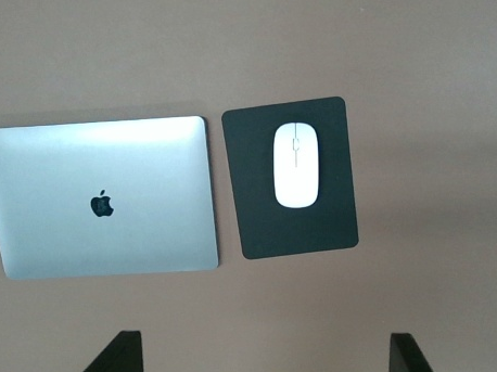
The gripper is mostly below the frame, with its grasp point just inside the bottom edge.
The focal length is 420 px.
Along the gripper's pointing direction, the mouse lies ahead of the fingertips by 39 cm.
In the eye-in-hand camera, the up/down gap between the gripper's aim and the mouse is 7 cm up.
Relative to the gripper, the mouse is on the right.
